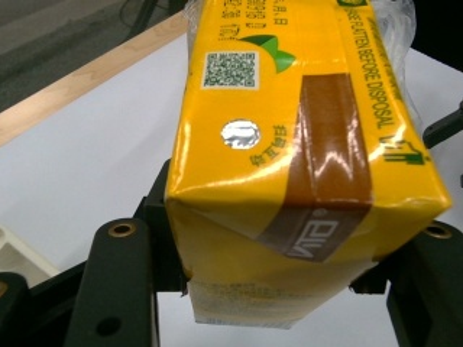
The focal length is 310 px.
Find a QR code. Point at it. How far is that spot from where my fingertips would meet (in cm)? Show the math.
Where the fingertips would meet: at (254, 191), depth ≈ 11.2 cm
QR code: at (229, 70), depth ≈ 6.5 cm
Forward = object depth - fingertip depth = 6.5 - 11.2 = -4.7 cm
Right of the fingertips ≈ -1.0 cm
Down from the fingertips ≈ -2.8 cm
Distance = √(forward² + right² + down²) = √((-4.7)² + (-1.0)² + (-2.8)²) = 5.6 cm
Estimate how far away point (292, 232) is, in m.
0.058
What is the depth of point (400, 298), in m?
0.073
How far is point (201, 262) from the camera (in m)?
0.073
